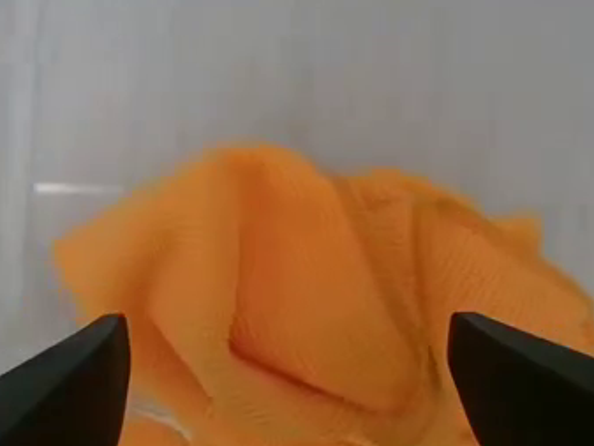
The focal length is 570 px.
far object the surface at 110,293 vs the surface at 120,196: the surface at 120,196
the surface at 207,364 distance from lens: 135 mm
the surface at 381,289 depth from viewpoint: 144 mm
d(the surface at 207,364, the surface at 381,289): 47 mm
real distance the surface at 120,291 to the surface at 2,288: 63 mm
